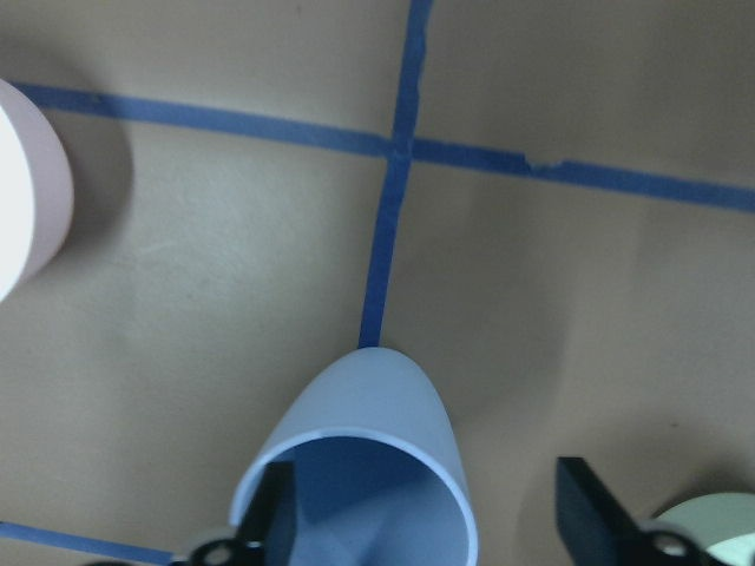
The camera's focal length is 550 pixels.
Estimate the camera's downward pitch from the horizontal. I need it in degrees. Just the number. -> 75
